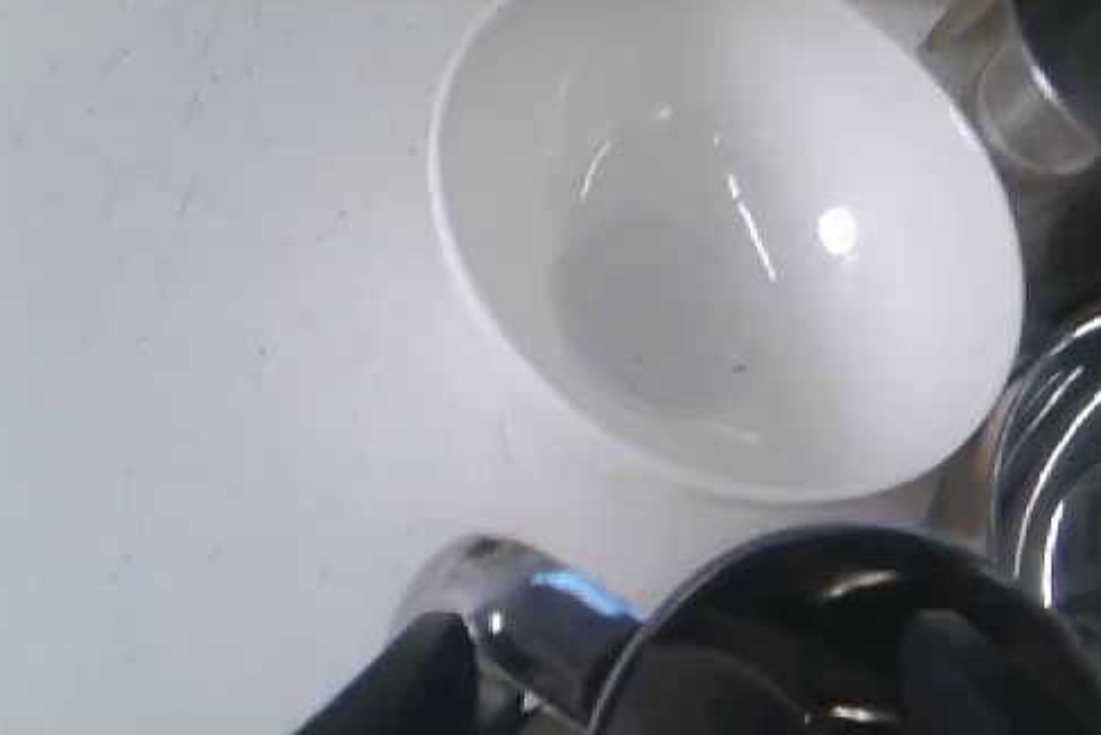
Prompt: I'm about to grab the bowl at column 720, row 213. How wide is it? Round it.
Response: 11 cm

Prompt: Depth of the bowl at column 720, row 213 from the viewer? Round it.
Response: 26 cm

